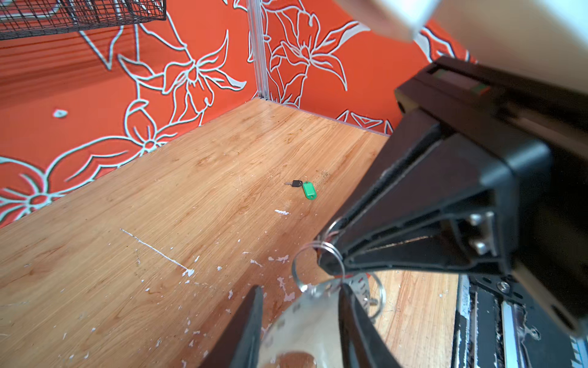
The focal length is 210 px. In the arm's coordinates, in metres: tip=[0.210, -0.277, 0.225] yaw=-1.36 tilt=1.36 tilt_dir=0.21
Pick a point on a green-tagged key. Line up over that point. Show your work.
Green-tagged key: pixel (309, 188)
Going straight down, the gripper lands: below the picture
Gap right in the picture ≈ 0.022 m
Gap up in the picture ≈ 0.289 m
Picture right, in the arm's axes = (cos(yaw), sin(yaw)) = (cos(-1.36), sin(-1.36)) = (0.209, -0.978)
Picture up, in the arm's axes = (-sin(yaw), cos(yaw)) = (0.978, 0.209)
Move = gap right × picture right + gap up × picture up = 0.022 × (0.209, -0.978) + 0.289 × (0.978, 0.209) = (0.287, 0.039) m
Goal = tip + move = (0.210, -0.277) + (0.287, 0.039) = (0.497, -0.238) m
Distance to move = √(0.287² + 0.039²) = 0.290 m
Lined up before the move (within 0.02 m)? 0.290 ≥ 0.02, so no
